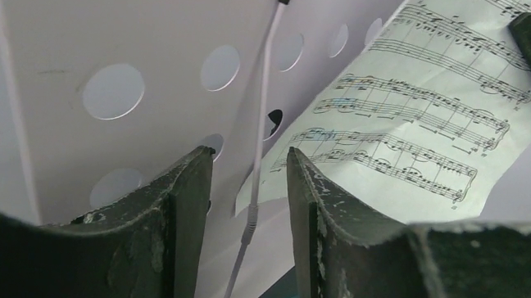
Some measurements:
Prompt: How far left/right must the TCP travel to sit in line with the sheet-music page at (415, 131)?
Response: Right 114 mm

Prompt: What forward advance puts the fingertips level with the sheet-music page at (415, 131)?
Response: Roughly 68 mm

